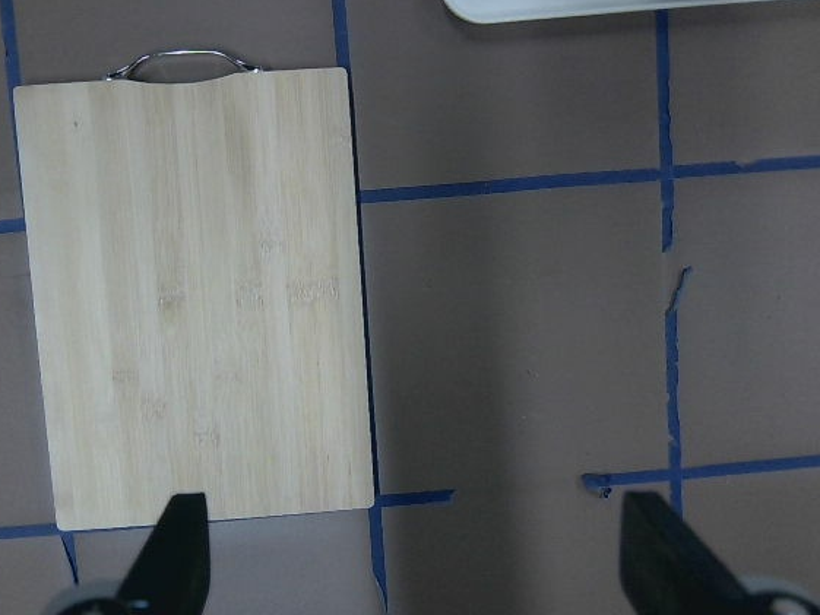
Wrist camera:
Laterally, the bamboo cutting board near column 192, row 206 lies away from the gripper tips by 13.4 cm left.
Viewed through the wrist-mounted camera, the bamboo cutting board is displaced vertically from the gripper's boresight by 6.6 cm up.
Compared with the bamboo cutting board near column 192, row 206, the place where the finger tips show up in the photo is lower.
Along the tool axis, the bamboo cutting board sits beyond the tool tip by 34.8 cm.
